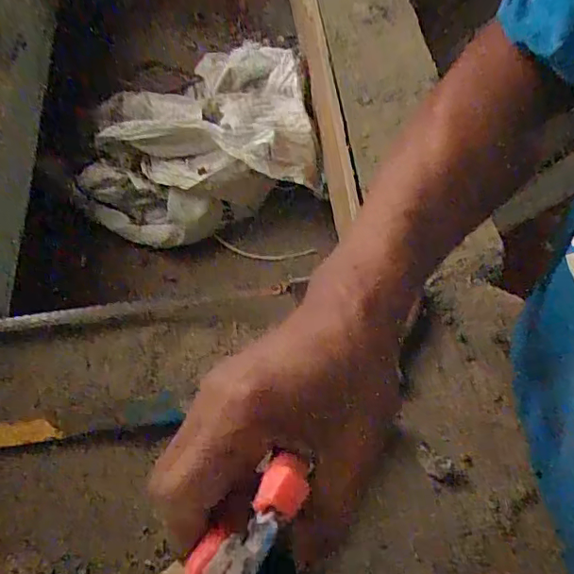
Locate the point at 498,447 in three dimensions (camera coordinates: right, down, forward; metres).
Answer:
(0.157, 0.119, 0.396)

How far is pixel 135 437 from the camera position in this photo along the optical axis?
383mm

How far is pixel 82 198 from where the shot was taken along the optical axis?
65.9 centimetres

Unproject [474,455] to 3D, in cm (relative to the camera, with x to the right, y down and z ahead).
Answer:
(13.8, 12.4, 39.2)

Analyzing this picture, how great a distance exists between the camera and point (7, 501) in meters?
0.349

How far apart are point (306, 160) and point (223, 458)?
500 mm

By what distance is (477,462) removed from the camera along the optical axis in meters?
0.390

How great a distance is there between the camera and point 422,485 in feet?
1.239

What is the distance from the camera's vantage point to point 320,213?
68.6 cm

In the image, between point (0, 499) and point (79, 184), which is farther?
point (79, 184)

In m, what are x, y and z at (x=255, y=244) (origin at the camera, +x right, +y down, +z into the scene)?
(-0.042, -0.056, 0.691)

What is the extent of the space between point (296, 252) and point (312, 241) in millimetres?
25

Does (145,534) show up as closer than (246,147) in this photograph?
Yes

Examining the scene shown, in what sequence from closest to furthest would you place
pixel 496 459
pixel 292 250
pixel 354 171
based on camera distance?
1. pixel 496 459
2. pixel 354 171
3. pixel 292 250

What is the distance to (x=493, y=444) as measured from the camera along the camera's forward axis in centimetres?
39.8

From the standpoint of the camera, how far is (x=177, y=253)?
0.683 metres

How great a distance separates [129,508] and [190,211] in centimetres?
37.7

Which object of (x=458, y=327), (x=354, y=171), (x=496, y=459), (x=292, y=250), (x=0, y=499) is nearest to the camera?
(x=0, y=499)

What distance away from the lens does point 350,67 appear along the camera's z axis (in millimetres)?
593

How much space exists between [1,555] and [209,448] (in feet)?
0.709

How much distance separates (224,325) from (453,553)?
0.234 m

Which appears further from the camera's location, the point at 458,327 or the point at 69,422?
the point at 458,327

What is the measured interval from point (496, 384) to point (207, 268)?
401 mm
